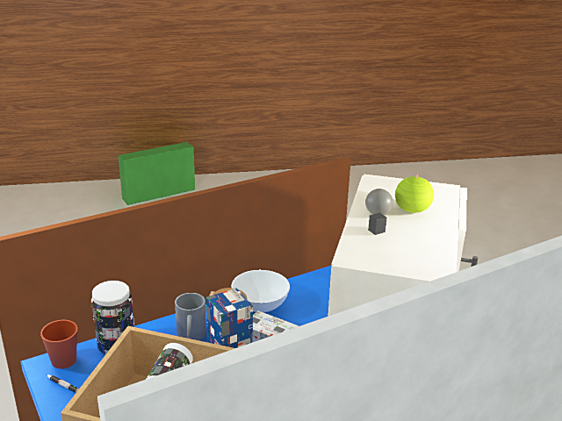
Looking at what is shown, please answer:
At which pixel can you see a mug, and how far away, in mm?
(190,318), 1491 mm

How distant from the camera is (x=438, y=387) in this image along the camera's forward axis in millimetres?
879

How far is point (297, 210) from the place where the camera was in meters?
2.030

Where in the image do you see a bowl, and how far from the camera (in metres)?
(262, 288), 1.712 metres

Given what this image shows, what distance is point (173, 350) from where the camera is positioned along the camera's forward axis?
1.289m

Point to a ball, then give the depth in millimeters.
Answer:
(378, 202), 1387 millimeters

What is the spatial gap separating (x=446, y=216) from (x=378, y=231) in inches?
6.80

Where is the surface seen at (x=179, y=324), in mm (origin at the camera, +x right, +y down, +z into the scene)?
(-230, 260, 1527)

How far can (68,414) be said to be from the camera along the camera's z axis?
3.833 ft

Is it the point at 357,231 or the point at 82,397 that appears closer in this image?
the point at 82,397

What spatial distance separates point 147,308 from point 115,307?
470 millimetres

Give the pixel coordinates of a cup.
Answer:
[62,349]

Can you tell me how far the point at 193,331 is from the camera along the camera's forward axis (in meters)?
1.527

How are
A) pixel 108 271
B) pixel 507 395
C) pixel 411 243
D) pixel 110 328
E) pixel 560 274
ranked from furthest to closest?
pixel 108 271 → pixel 110 328 → pixel 411 243 → pixel 507 395 → pixel 560 274

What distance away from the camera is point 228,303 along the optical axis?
1.355m

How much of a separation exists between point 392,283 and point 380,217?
0.166 m

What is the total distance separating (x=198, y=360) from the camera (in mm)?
1368

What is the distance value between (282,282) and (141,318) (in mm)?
465

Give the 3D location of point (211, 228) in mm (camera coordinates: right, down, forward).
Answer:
(-196, 51, 1892)

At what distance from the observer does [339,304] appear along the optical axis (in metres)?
1.279

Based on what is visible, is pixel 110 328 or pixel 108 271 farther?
pixel 108 271
